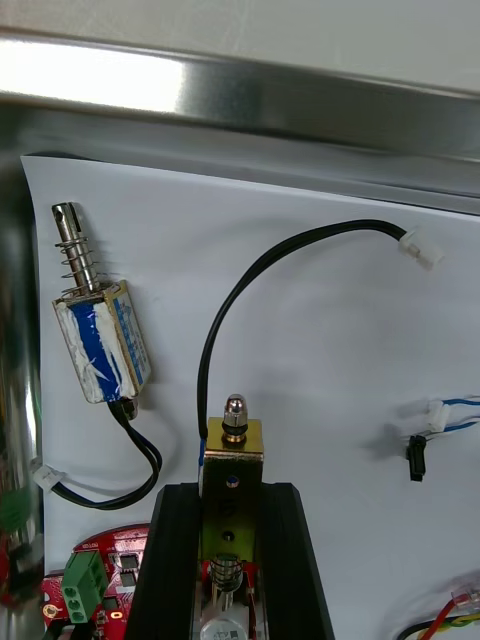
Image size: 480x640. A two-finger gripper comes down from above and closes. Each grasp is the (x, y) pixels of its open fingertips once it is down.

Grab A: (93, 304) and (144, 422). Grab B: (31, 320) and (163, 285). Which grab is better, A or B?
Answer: B

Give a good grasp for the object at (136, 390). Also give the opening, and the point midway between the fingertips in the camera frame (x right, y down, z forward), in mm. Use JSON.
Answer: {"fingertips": [[56, 381], [186, 353]], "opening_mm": 40, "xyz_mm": [-32, 16, 114]}

